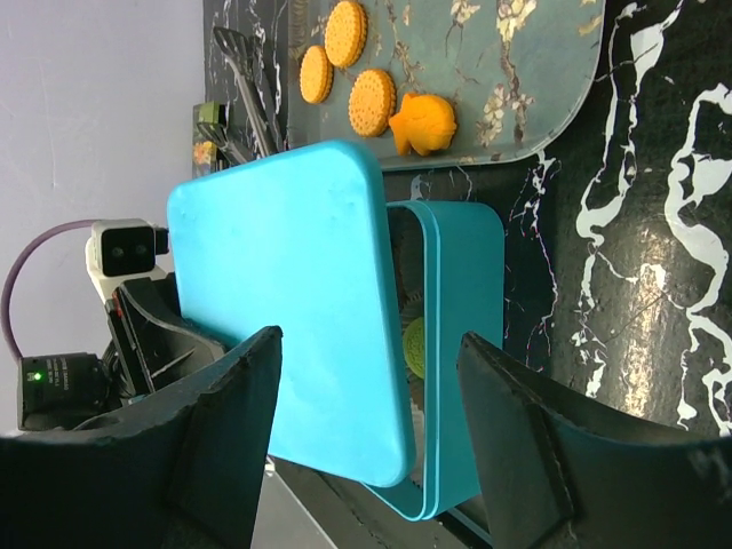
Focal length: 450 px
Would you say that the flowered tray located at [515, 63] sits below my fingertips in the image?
nope
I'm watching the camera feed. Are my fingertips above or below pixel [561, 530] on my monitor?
above
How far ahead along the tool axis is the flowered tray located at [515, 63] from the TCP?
~15.9 centimeters
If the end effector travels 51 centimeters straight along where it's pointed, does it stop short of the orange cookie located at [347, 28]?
nope
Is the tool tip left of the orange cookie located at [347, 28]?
nope
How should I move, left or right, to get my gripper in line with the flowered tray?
right
